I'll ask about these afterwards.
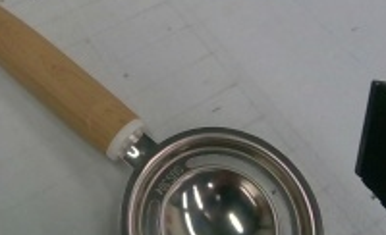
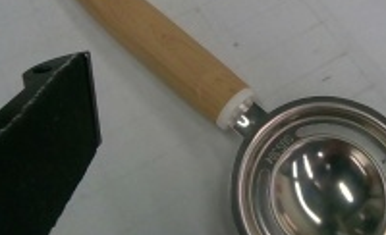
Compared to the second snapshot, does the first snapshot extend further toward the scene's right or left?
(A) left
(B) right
(B)
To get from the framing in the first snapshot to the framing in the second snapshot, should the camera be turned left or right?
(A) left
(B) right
(A)
